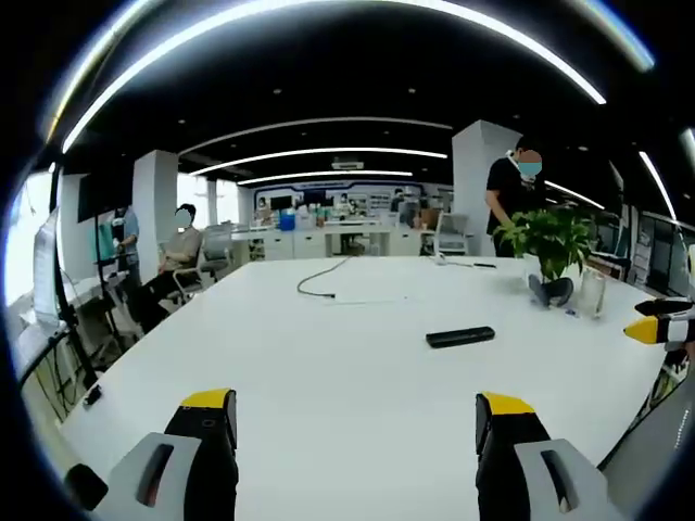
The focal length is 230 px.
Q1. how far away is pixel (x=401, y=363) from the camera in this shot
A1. approximately 35.6 cm

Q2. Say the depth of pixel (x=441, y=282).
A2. approximately 74.7 cm

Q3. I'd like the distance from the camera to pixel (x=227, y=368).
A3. approximately 32.1 cm

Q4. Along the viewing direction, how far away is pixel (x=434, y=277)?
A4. approximately 80.9 cm

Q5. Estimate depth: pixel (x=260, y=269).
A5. approximately 95.4 cm

